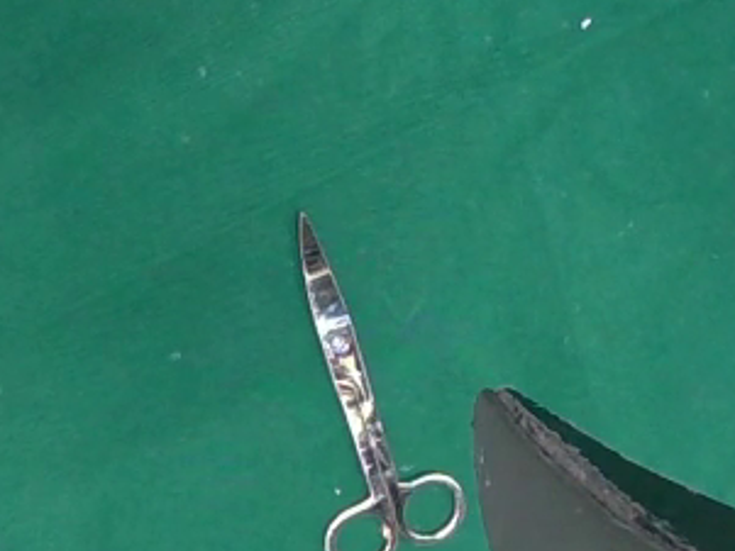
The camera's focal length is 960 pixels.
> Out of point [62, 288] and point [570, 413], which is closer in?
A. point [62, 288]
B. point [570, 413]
A. point [62, 288]
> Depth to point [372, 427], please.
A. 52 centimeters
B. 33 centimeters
B. 33 centimeters
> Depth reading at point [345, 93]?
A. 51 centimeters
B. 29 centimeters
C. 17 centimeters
B. 29 centimeters
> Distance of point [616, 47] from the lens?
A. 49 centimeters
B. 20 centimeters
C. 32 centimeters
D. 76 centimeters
C. 32 centimeters
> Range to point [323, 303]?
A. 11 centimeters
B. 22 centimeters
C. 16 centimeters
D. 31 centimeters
D. 31 centimeters
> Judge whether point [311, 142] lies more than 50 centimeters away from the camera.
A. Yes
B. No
B. No
